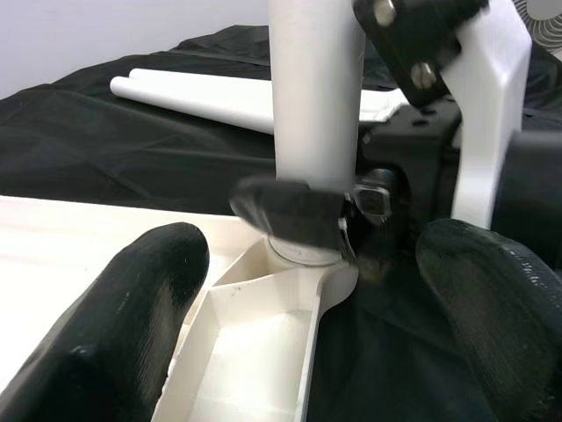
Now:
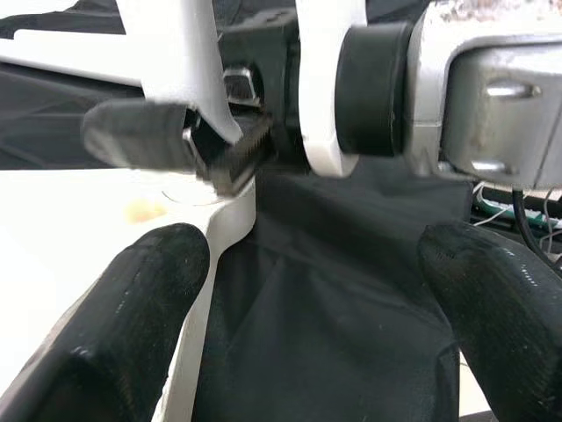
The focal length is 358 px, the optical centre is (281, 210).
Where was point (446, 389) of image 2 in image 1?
out of view
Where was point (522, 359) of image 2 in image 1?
on the gripper
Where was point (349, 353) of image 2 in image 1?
out of view
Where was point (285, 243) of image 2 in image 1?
[384, 306]
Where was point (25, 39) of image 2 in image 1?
[141, 78]
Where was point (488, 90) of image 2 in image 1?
out of view
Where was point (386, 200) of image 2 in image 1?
hidden
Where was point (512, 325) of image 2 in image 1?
on the gripper
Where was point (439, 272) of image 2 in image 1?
on the gripper
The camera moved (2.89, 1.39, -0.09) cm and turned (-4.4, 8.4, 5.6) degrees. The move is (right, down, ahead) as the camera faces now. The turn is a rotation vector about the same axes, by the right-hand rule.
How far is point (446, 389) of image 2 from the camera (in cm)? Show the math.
Match in image 1: out of view, so can't triangulate
Estimated depth ≈ 14.6 cm
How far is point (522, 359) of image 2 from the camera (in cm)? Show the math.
Match in image 1: it moves with the camera, so can't triangulate
Estimated depth ≈ 6.0 cm
